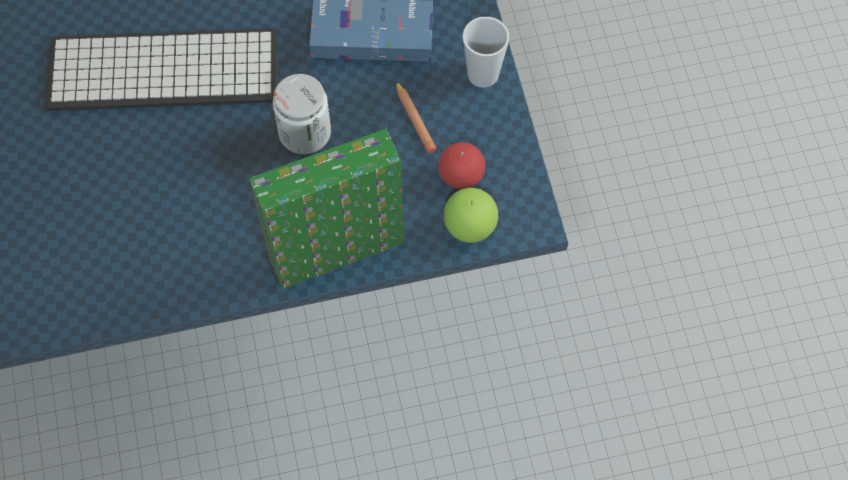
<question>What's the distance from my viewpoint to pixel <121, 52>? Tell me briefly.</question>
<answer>Roughly 2.18 meters from the viewpoint.</answer>
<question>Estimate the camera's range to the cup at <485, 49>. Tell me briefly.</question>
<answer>It's about 2.16 meters away.</answer>
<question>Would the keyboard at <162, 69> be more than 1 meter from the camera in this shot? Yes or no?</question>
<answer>Yes</answer>
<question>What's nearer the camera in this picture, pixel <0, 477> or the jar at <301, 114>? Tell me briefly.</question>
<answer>The jar at <301, 114>, by the look of it.</answer>
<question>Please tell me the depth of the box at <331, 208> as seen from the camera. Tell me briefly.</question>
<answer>Estimated at 1.86 meters.</answer>
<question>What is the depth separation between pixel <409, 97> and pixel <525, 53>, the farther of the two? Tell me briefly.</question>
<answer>Estimated 0.75 meters.</answer>
